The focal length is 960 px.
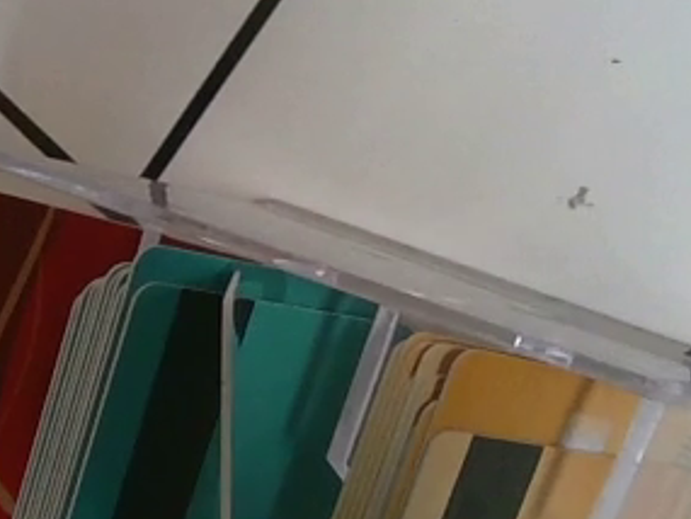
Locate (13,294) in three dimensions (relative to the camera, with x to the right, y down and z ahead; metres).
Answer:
(-0.046, 0.005, 0.129)

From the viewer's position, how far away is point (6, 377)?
0.129 meters

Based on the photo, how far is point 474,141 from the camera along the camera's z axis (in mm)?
172

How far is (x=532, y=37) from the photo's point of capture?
16.9 cm

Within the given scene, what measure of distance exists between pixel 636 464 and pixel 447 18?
8.3 cm

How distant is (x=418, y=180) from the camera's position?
17.5 centimetres

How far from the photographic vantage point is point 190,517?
0.118 metres

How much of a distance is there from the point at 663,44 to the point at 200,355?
92 mm

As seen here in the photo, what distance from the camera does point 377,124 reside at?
178 millimetres

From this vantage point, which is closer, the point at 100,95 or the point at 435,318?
the point at 435,318

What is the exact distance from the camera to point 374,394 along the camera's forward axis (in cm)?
12.2

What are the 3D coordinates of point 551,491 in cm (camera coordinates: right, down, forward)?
(2.7, 3.1, 12.9)

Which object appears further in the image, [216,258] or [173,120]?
[173,120]

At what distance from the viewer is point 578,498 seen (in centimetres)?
13.1

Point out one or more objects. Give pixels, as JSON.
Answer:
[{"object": "clear tray", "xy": [653, 379]}]

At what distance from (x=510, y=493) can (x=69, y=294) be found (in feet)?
0.212

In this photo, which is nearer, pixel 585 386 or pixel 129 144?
pixel 585 386
